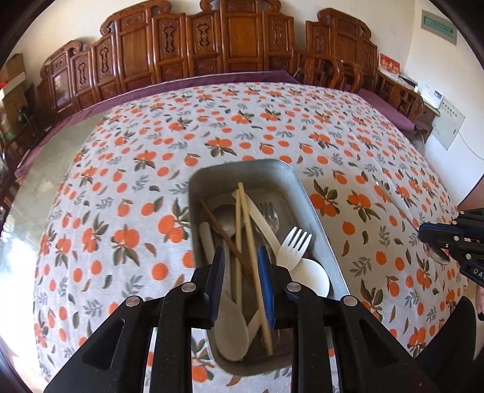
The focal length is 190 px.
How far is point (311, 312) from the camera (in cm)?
5.9
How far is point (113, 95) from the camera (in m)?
0.901
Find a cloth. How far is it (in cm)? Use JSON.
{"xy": [116, 239], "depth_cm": 20.9}
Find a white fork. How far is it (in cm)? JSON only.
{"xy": [295, 246], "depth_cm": 18.4}
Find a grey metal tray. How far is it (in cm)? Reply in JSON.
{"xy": [269, 180], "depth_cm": 24.3}
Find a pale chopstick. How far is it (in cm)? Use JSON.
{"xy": [266, 332], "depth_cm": 14.7}
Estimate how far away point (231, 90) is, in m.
0.487
